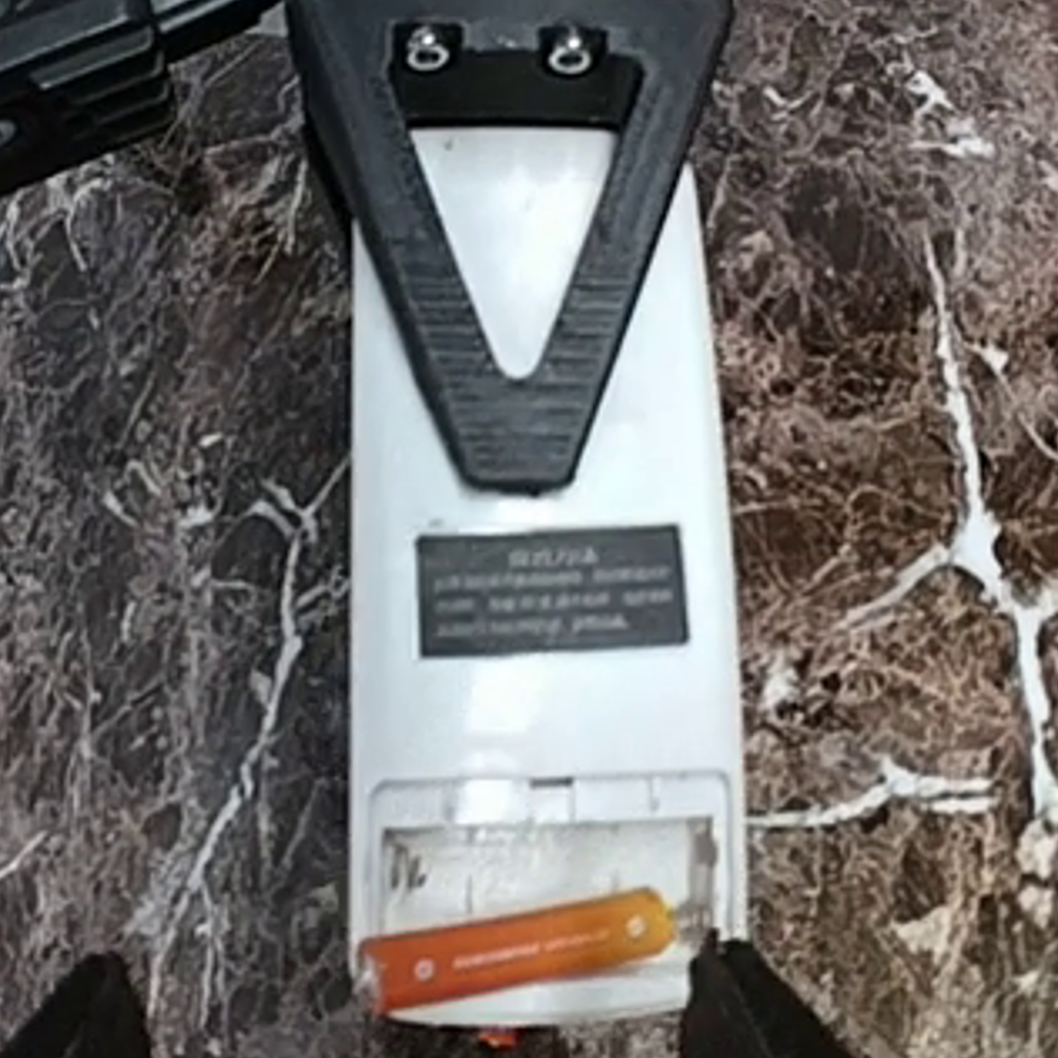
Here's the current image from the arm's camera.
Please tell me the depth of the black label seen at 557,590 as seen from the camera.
about 0.151 metres
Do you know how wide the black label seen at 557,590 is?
about 0.016 metres
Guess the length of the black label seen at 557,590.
about 0.036 metres
